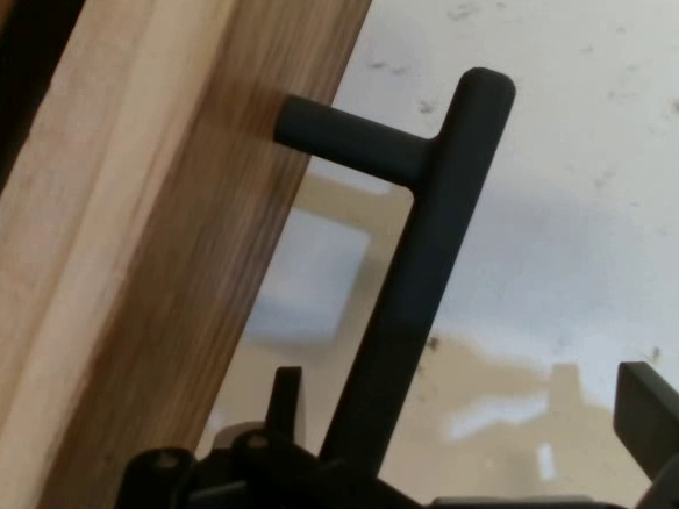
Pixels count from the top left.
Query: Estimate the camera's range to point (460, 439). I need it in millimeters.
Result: Somewhere near 235 millimeters.
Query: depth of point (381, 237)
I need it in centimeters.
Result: Close to 24.8 centimeters.
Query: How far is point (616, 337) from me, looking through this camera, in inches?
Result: It's about 9.2 inches away.
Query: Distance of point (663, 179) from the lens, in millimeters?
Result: It's 241 millimeters away.
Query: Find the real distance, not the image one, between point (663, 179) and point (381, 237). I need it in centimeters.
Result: roughly 9.6 centimeters
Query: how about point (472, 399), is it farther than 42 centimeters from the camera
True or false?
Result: false
